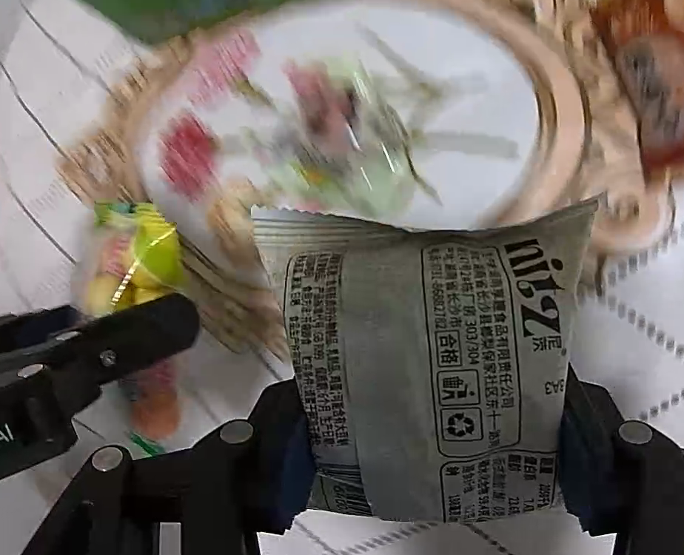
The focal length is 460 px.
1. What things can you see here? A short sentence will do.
I can see a printed snack packet, black gripper fingers, a floral tray, some colourful wrapped treats and a patterned white tablecloth.
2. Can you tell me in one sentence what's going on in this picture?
A black gripper is holding a small printed snack packet above a table with a flower-decorated tray and other wrapped treats.
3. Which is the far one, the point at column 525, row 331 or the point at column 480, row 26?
The point at column 480, row 26, it's more distant.
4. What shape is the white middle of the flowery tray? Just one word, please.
Oval
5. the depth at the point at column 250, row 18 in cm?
Close to 22.7 cm.
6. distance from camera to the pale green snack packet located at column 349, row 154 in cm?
Maybe 19.4 cm.
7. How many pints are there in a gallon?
Eight pints
